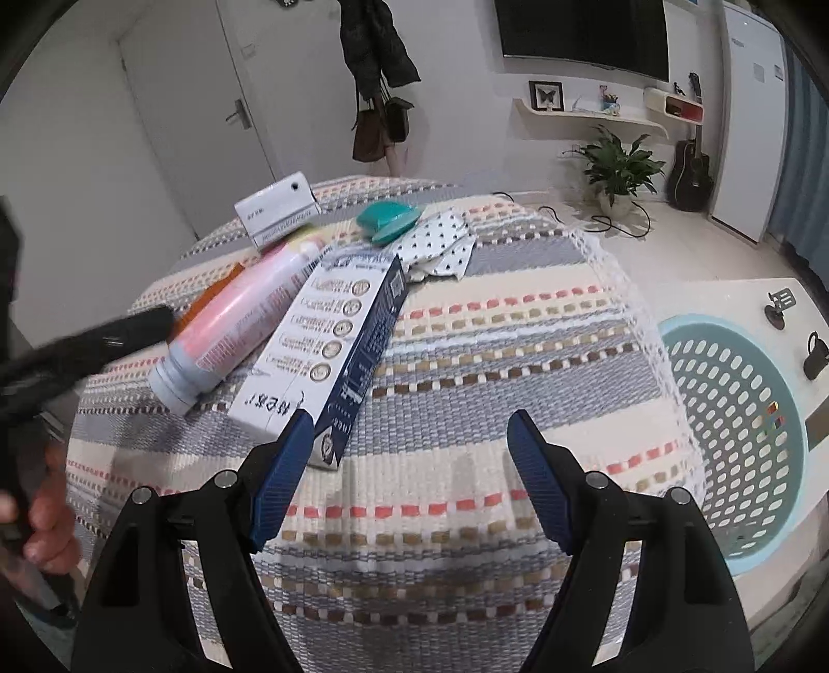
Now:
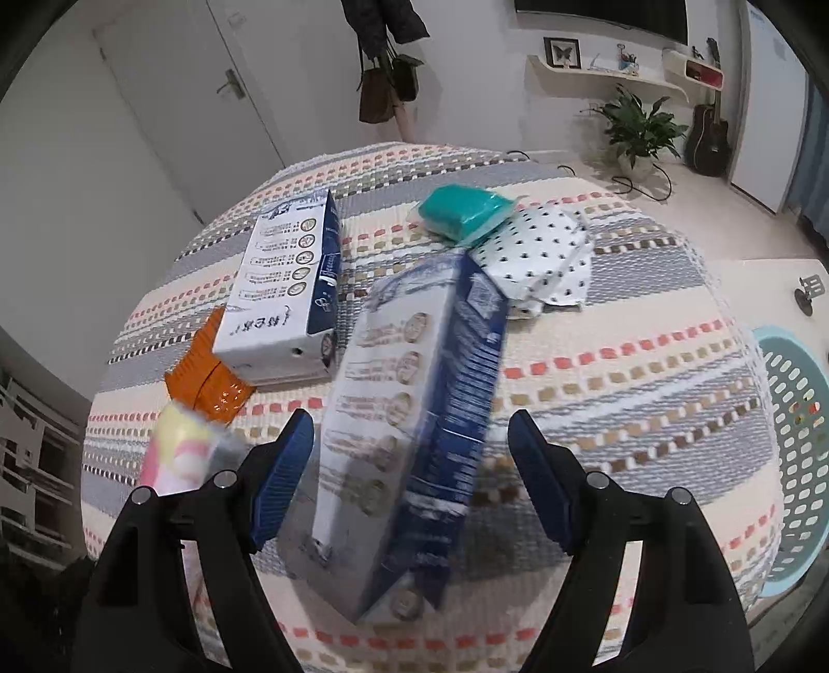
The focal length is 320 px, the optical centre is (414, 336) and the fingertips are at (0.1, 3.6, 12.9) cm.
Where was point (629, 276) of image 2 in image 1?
[510, 258]
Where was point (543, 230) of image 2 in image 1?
[433, 228]
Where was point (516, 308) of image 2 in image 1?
[406, 278]
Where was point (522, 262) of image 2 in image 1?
[412, 250]
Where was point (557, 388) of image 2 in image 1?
[428, 326]
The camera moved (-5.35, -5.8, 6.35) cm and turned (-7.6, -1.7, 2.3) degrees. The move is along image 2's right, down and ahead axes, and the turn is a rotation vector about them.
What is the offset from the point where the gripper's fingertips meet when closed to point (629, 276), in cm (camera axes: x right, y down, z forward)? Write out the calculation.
In image 1: (510, 258)
Lens distortion: too large to triangulate
Depth: about 16.0 cm
Right of the camera: about 13.1 cm
Down from the camera: about -3.6 cm
Offset = (right, down, depth) - fingertips = (13.1, -3.6, 16.0) - (0.1, 3.6, 12.9) = (13.0, -7.2, 3.1) cm
Would closing now pinch that exact spot? no
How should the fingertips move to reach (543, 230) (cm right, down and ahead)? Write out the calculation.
In image 1: (433, 228)
Lens distortion: too large to triangulate
Depth: about 16.6 cm
Right of the camera: about 7.4 cm
Down from the camera: about -6.1 cm
Offset = (right, down, depth) - fingertips = (7.4, -6.1, 16.6) - (0.1, 3.6, 12.9) = (7.3, -9.7, 3.7) cm
Would closing now pinch that exact spot? no
